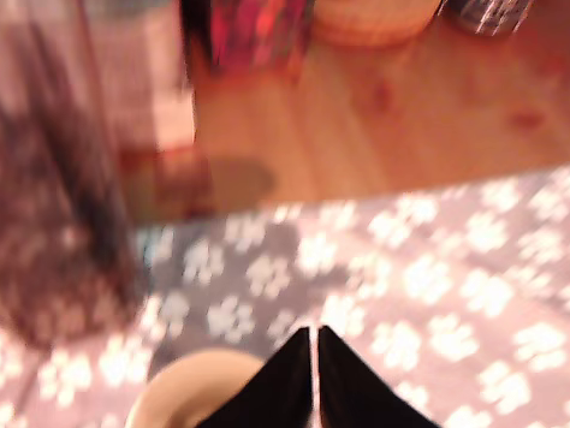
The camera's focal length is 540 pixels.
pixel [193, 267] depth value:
39cm
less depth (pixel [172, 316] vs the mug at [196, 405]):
The mug at [196, 405]
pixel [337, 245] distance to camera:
41cm
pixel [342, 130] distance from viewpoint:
48cm
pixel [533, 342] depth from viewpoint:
38cm
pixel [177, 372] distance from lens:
27cm
